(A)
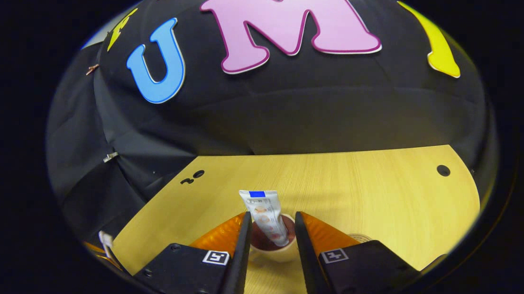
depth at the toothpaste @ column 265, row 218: 0.154 metres.
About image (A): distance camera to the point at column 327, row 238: 0.084 metres.
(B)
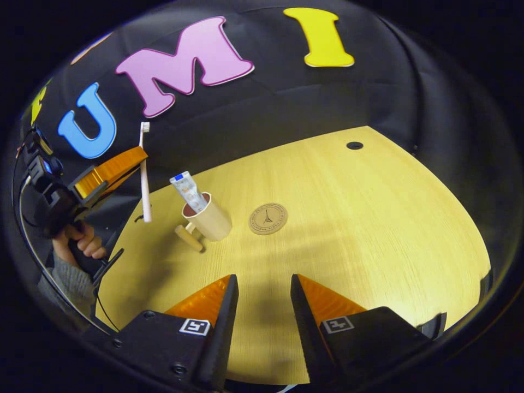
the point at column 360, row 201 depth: 0.326 metres.
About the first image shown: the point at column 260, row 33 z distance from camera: 0.238 metres.
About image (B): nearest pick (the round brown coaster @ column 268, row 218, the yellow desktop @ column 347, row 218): The yellow desktop.
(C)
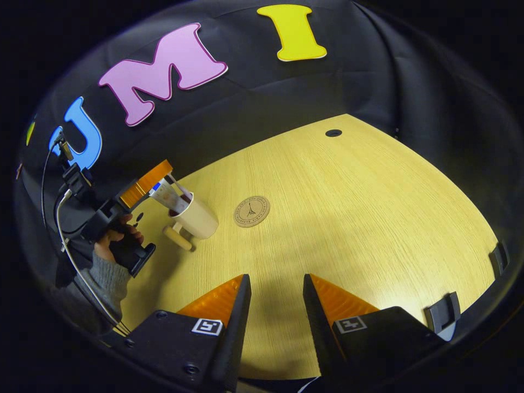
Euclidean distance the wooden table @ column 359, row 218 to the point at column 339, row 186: 0.097 metres.
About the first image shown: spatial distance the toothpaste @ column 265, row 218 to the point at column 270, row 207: 0.019 metres.
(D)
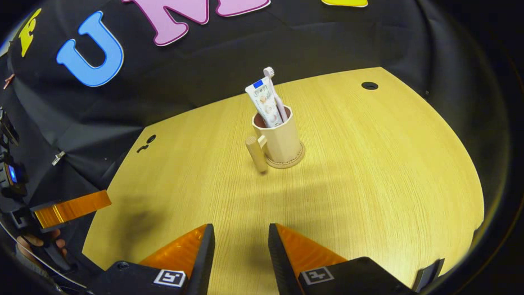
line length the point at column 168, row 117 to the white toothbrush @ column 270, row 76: 0.582 metres.
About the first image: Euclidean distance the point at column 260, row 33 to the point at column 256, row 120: 0.267 metres.
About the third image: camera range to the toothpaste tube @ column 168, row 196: 0.332 metres.
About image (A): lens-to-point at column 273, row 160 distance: 0.504 metres.
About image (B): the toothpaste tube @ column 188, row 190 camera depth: 0.337 metres.
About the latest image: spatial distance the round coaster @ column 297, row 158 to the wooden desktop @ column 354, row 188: 0.139 metres.
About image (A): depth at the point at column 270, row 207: 0.150 metres.
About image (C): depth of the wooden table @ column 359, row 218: 0.267 metres.
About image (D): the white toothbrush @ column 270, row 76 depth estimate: 0.304 metres.
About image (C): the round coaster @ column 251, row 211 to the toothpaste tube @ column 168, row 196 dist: 0.190 metres.
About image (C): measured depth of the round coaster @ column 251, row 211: 0.394 metres.
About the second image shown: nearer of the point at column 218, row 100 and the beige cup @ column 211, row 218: The beige cup @ column 211, row 218.
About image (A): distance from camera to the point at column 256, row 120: 0.427 metres.
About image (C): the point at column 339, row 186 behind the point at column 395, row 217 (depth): 0.105 metres.
